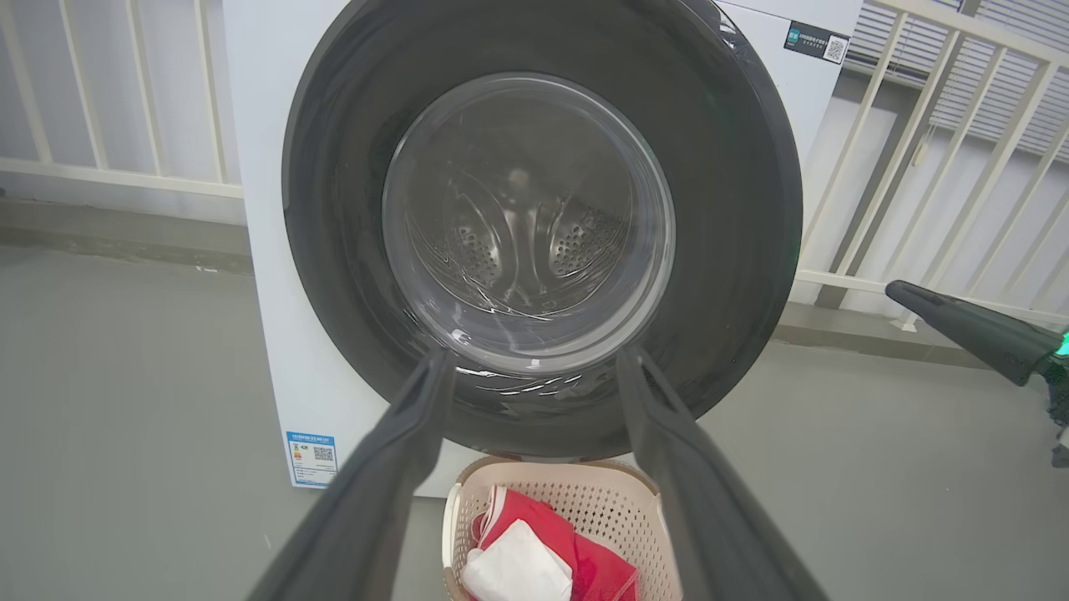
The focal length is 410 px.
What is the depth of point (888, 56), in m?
1.221
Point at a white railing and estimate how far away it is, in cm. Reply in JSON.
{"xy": [963, 26], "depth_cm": 117.3}
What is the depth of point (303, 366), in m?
0.535
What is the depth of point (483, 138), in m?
0.431
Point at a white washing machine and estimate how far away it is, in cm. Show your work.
Position in the image: (521, 155)
Endpoints: (252, 248), (796, 248)
Apparent size = 796 - 252 = 544 px
Physical size ≈ 56.7 cm
Distance = focal length · physical size / apparent size = 410 · 56.7 / 544 = 42.7 cm
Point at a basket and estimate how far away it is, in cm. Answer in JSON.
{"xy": [603, 495], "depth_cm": 64.4}
